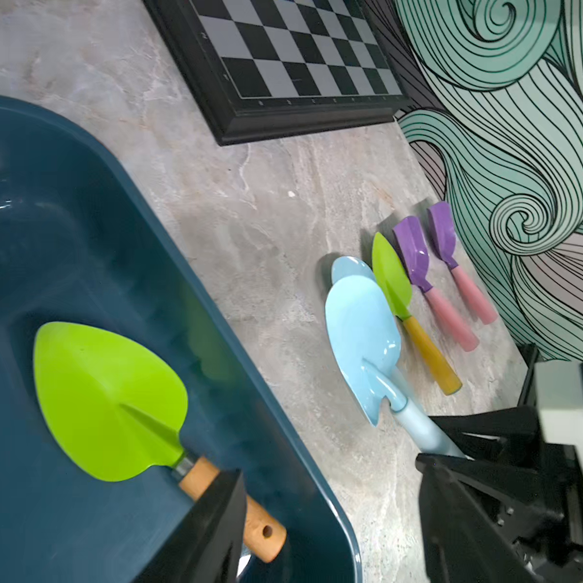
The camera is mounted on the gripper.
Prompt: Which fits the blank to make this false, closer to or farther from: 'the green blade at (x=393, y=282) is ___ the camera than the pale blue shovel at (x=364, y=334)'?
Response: Closer to

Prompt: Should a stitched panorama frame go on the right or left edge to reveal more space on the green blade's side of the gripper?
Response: Right

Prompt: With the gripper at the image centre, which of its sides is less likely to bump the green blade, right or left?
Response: Left

